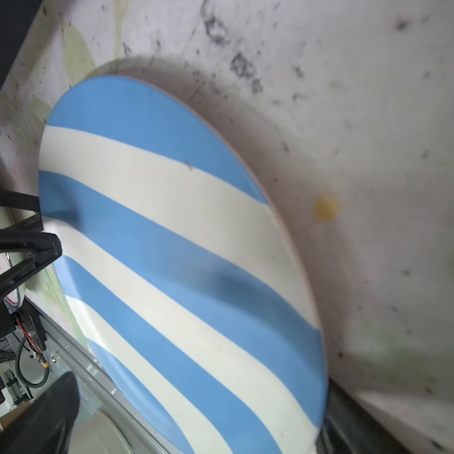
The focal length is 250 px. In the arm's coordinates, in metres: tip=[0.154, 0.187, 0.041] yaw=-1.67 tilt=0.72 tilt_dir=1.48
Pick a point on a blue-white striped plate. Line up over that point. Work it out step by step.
Blue-white striped plate: at (181, 271)
Spot straight below the gripper: (225, 345)
Gap right in the picture ≈ -0.026 m
Gap up in the picture ≈ 0.025 m
Picture right, in the arm's axes = (cos(yaw), sin(yaw)) = (cos(-1.67), sin(-1.67)) = (-0.099, -0.995)
Picture up, in the arm's axes = (-sin(yaw), cos(yaw)) = (0.995, -0.099)
Move = gap right × picture right + gap up × picture up = -0.026 × (-0.099, -0.995) + 0.025 × (0.995, -0.099) = (0.027, 0.023) m
Target = tip + move = (0.154, 0.187) + (0.027, 0.023) = (0.181, 0.210) m
Distance to move = √(0.027² + 0.023²) = 0.035 m
Lined up before the move (within 0.02 m)? 0.035 ≥ 0.02, so no
